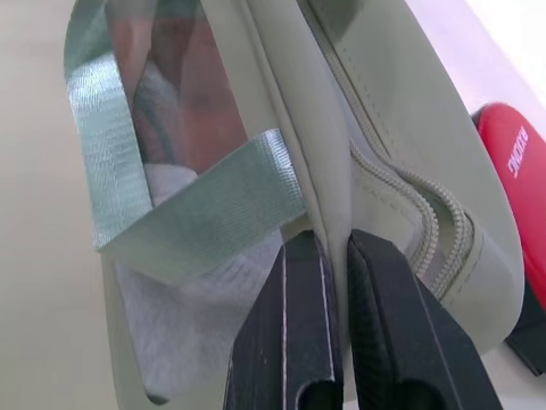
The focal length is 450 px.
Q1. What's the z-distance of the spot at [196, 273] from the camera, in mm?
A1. 128 mm

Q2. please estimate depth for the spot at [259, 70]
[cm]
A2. 10.7 cm

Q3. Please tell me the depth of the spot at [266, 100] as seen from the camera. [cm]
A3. 10.4 cm

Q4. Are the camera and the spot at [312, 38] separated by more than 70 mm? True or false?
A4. true

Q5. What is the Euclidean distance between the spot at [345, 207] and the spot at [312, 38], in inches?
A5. 1.9 in

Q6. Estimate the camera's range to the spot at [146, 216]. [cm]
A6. 12.7 cm

